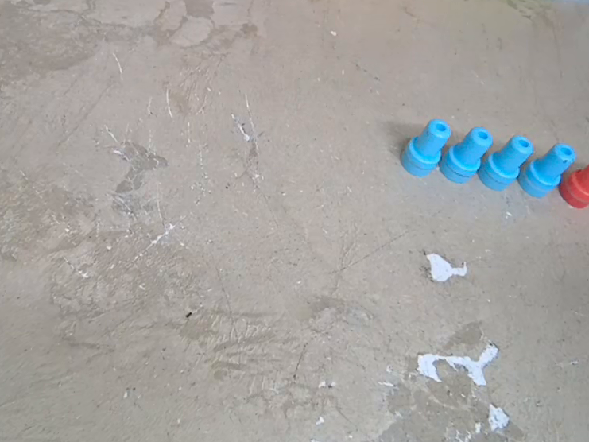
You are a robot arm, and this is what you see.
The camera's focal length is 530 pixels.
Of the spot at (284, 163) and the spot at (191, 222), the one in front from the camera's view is the spot at (191, 222).
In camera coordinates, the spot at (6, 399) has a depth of 255 mm.
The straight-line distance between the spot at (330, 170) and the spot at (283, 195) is 47 mm.
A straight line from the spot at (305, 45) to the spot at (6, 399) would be 354 mm long.
